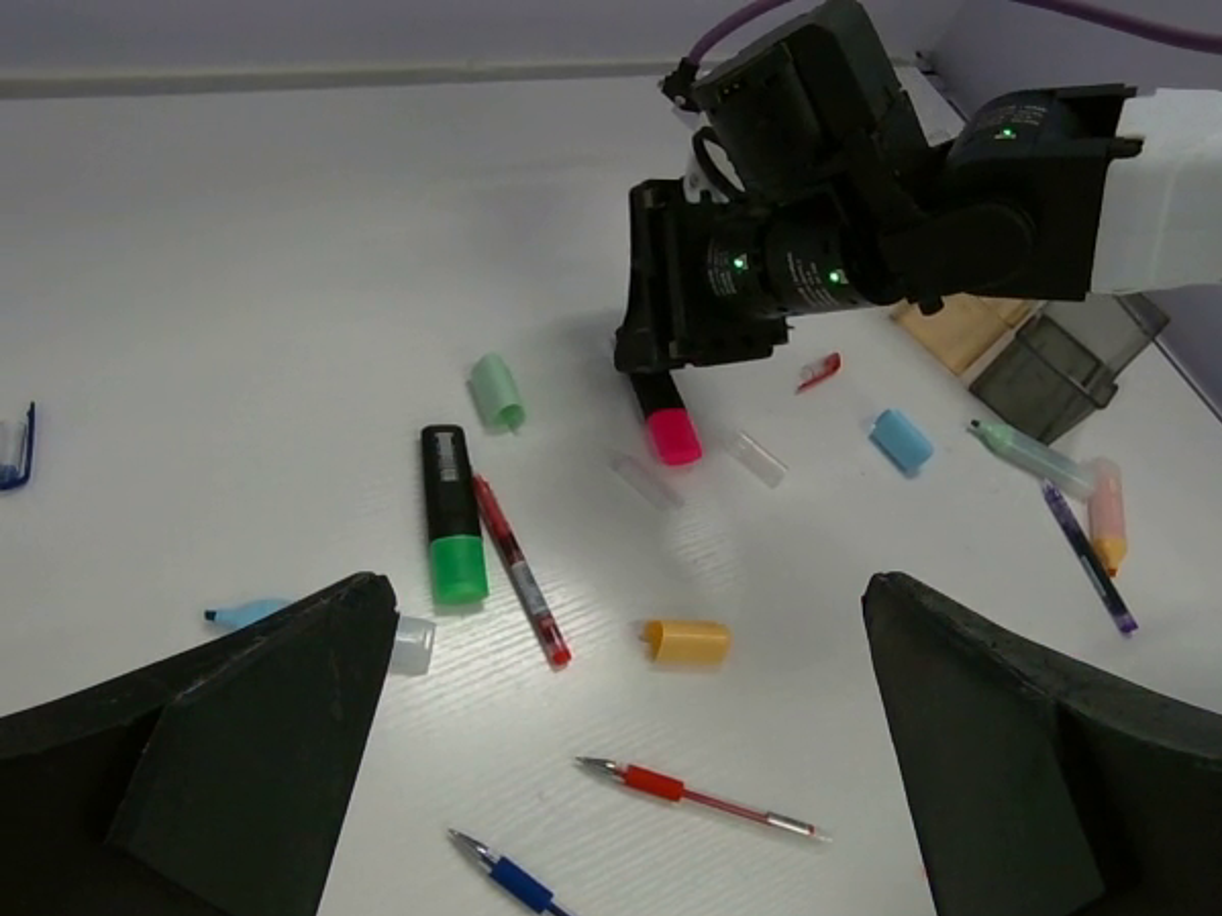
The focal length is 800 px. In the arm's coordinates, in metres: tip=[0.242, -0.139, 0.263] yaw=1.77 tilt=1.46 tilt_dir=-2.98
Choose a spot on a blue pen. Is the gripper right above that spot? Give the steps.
Blue pen: at (496, 866)
Going straight down, the gripper lands at: (484, 828)
Gap right in the picture ≈ 0.006 m
Gap up in the picture ≈ -0.016 m
Picture right, in the arm's axes = (cos(yaw), sin(yaw)) = (cos(1.77), sin(1.77)) = (-0.198, 0.980)
Picture up, in the arm's axes = (-sin(yaw), cos(yaw)) = (-0.980, -0.198)
Move = gap right × picture right + gap up × picture up = 0.006 × (-0.198, 0.980) + (-0.016) × (-0.980, -0.198) = (0.014, 0.009) m
New position = tip + move = (0.242, -0.139) + (0.014, 0.009) = (0.256, -0.130) m
Length of the move = √(0.014² + 0.009²) = 0.017 m
Lined up (within 0.02 m)? 0.017 < 0.02, so yes
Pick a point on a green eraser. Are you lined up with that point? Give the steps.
Green eraser: at (496, 396)
Going straight down, the gripper lands at: (484, 828)
Gap right in the picture ≈ -0.020 m
Gap up in the picture ≈ 0.225 m
Picture right, in the arm's axes = (cos(yaw), sin(yaw)) = (cos(1.77), sin(1.77)) = (-0.198, 0.980)
Picture up, in the arm's axes = (-sin(yaw), cos(yaw)) = (-0.980, -0.198)
Move = gap right × picture right + gap up × picture up = -0.020 × (-0.198, 0.980) + 0.225 × (-0.980, -0.198) = (-0.217, -0.064) m
New position = tip + move = (0.242, -0.139) + (-0.217, -0.064) = (0.025, -0.203) m
Length of the move = √((-0.217)² + (-0.064)²) = 0.226 m
Lined up (within 0.02 m)? 0.226 ≥ 0.02, so no
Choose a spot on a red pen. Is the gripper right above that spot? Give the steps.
Red pen: at (523, 580)
Going straight down, the gripper lands at: (484, 828)
Gap right in the picture ≈ 0.007 m
Gap up in the picture ≈ 0.120 m
Picture right, in the arm's axes = (cos(yaw), sin(yaw)) = (cos(1.77), sin(1.77)) = (-0.198, 0.980)
Picture up, in the arm's axes = (-sin(yaw), cos(yaw)) = (-0.980, -0.198)
Move = gap right × picture right + gap up × picture up = 0.007 × (-0.198, 0.980) + 0.120 × (-0.980, -0.198) = (-0.119, -0.017) m
New position = tip + move = (0.242, -0.139) + (-0.119, -0.017) = (0.123, -0.156) m
Length of the move = √((-0.119)² + (-0.017)²) = 0.120 m
Lined up (within 0.02 m)? 0.120 ≥ 0.02, so no
